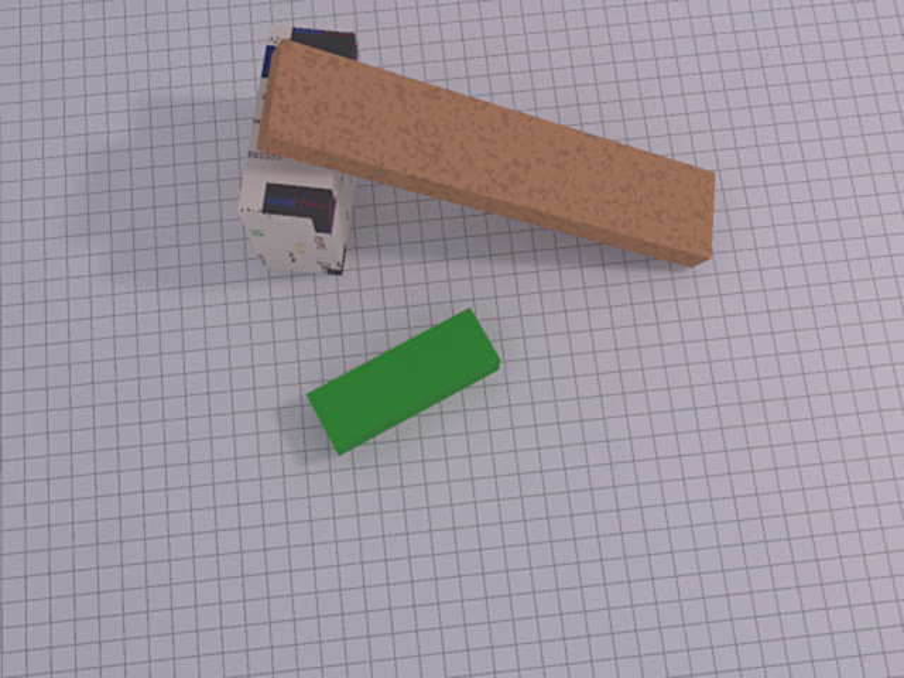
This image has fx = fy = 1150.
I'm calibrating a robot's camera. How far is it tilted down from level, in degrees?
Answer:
74
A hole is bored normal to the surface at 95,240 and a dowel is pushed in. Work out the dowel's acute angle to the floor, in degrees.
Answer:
90
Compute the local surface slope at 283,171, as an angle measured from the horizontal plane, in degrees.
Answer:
0
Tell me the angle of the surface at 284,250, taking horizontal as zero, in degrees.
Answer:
90
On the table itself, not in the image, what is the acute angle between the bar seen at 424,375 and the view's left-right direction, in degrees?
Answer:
29
